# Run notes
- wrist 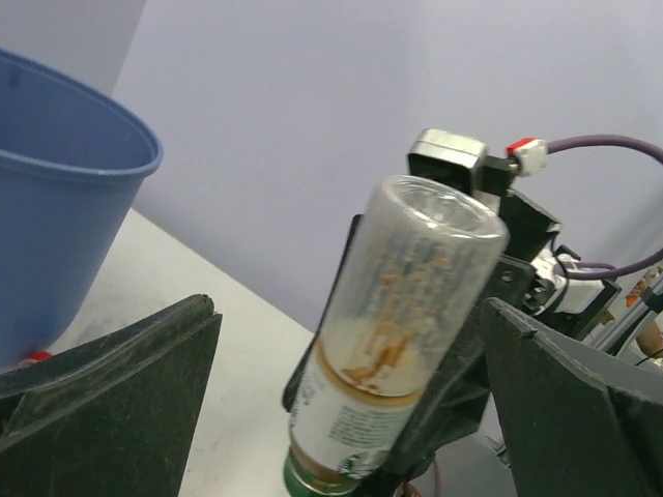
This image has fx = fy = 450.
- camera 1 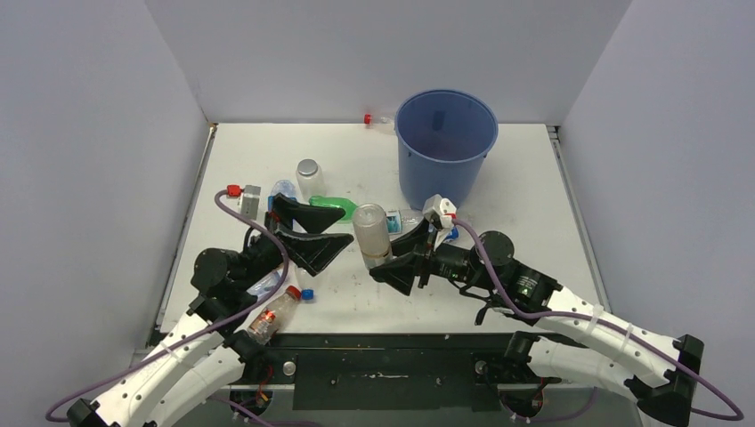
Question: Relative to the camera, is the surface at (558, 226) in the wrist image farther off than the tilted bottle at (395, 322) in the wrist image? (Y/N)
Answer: Y.

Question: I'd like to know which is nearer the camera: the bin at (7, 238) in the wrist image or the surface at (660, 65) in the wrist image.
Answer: The bin at (7, 238) in the wrist image.

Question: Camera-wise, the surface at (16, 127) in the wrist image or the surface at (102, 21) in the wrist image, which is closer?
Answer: The surface at (16, 127) in the wrist image.

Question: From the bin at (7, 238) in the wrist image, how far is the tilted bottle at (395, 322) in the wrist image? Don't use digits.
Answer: Thirty-six centimetres.

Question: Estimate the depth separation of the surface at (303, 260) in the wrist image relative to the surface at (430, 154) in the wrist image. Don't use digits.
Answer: Sixty-three centimetres.

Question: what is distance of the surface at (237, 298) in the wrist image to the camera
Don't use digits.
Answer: Eighty-three centimetres.

